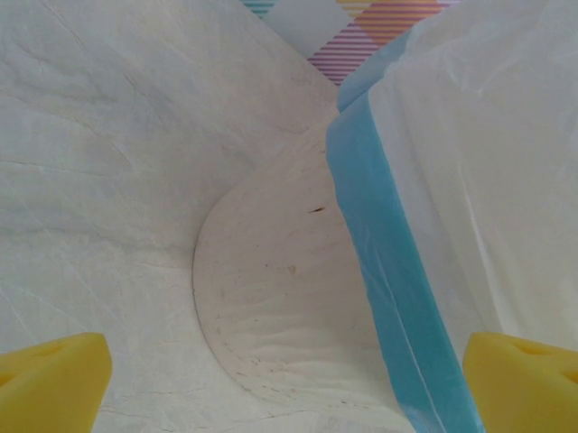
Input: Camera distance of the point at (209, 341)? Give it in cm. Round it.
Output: It's 28 cm away.
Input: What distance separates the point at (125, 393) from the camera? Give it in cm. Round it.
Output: Its depth is about 23 cm.
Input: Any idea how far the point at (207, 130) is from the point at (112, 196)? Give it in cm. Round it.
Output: 12 cm
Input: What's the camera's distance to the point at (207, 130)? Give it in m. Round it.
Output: 0.34 m, roughly.
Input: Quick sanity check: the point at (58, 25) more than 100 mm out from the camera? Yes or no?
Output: Yes
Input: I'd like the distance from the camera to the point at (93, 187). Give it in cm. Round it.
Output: The camera is 26 cm from the point at (93, 187).
